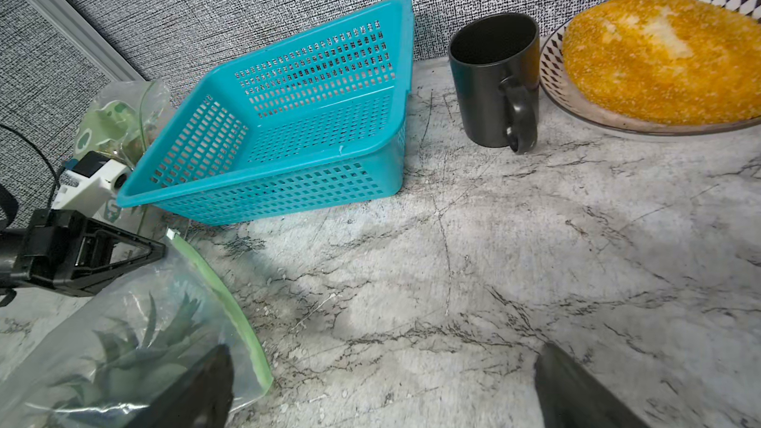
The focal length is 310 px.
The yellow bun lies to the gripper's right.
For the arm to point straight at the yellow bun, its up/down shift in the gripper's own frame is 2.4 inches up.
The up/down move of the end effector in its own frame that lines it up with the black mug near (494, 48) is 2.5 inches up.
In the photo, the black mug is found to the right of the gripper.
